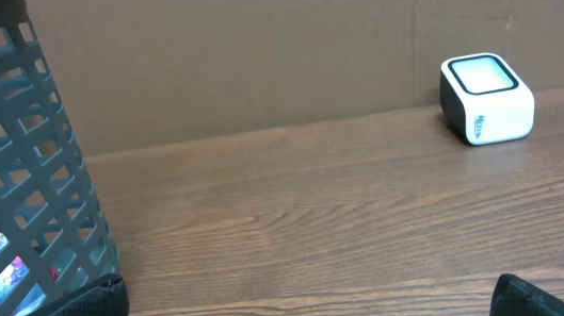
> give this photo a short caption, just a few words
basket and small device on wooden table
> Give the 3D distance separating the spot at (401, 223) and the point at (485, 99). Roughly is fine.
0.22 m.
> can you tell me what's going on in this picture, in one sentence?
a wood-grain surface with a grey lattice basket on the left and a small white and black device at the back right, with dark gripper tips poking in at the bottom corners.
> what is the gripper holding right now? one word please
nothing
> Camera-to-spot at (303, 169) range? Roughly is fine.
0.48 m.
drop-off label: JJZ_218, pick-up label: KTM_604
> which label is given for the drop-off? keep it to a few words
JJZ_218
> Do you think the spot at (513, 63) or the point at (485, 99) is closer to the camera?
The point at (485, 99).
